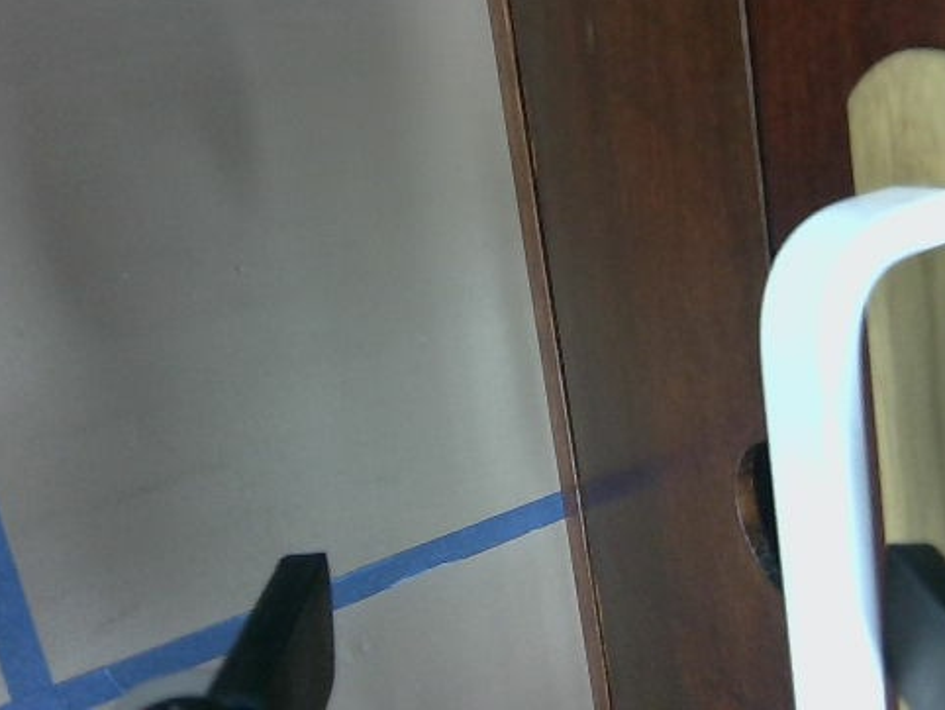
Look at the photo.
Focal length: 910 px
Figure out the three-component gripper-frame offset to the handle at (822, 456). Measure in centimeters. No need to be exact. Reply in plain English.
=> Move 3 cm right, 3 cm up and 3 cm back.
